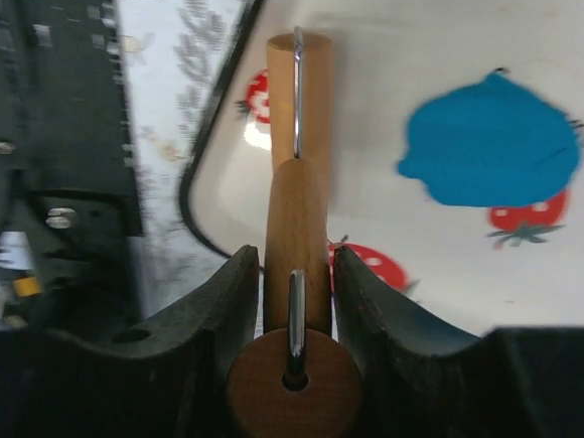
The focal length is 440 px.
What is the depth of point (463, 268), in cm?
29.6
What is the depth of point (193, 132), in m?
0.252
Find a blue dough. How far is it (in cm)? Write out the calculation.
Position in the image: (493, 153)
Opposite edges: (454, 205), (527, 90)
Size in the image = √((527 − 454)² + (205 − 90)²) = 136 px
Real size ≈ 7.6 cm
Depth = focal length × real size ÷ size in the image = 440 × 7.6 ÷ 136 = 24.6 cm
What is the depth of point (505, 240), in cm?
28.2
